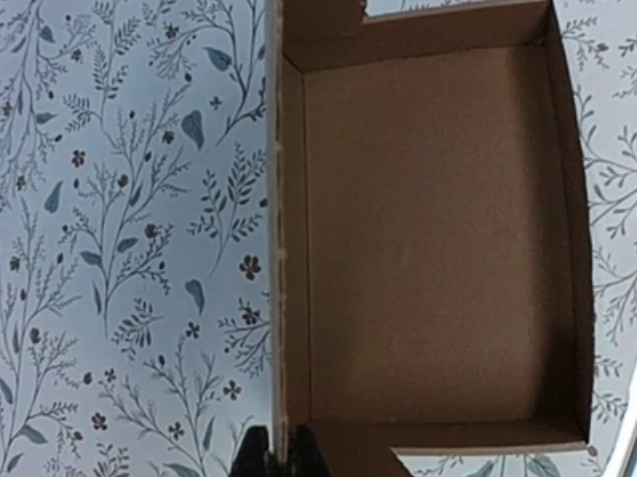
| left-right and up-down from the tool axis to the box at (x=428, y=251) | right: 9.5 cm, then down: 10.2 cm |
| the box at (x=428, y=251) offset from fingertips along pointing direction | 22.3 cm |
